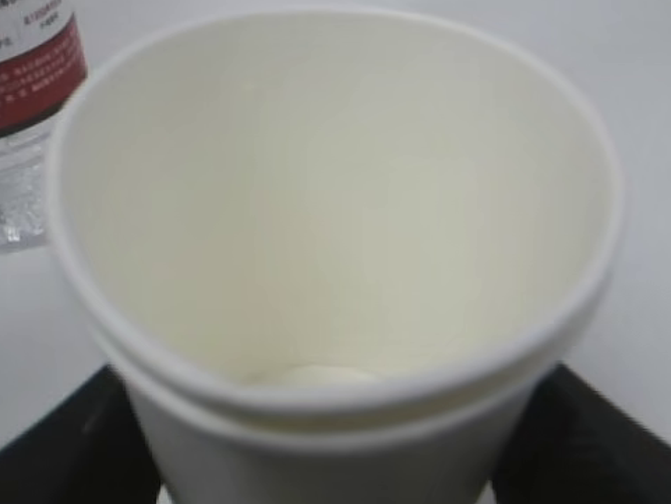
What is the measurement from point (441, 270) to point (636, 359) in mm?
75

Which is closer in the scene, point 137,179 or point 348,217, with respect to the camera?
point 137,179

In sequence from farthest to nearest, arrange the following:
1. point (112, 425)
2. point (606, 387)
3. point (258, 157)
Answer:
point (606, 387)
point (258, 157)
point (112, 425)

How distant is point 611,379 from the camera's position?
16.3 centimetres

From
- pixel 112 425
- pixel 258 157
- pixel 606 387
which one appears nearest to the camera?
pixel 112 425

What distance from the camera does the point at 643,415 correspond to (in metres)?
0.155

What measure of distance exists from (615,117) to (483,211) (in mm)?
175

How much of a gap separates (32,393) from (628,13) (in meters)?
0.311

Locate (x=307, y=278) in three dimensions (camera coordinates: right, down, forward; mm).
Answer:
(-6, 5, 136)

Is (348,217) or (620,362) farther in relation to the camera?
(620,362)

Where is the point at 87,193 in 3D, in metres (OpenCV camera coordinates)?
(-0.033, -0.008, 0.090)

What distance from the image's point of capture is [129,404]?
0.315ft

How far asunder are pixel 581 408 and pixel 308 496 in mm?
41

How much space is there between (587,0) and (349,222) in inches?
10.93

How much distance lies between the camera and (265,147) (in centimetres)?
11.6

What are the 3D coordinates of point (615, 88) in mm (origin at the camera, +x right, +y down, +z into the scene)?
(112, -65, 273)

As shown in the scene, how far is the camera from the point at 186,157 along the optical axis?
0.355 feet

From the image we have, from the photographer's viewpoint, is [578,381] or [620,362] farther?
[620,362]

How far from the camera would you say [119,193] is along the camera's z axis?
0.098 meters

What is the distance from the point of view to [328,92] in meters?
0.111

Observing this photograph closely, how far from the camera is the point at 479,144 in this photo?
103 mm

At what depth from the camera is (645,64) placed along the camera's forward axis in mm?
290
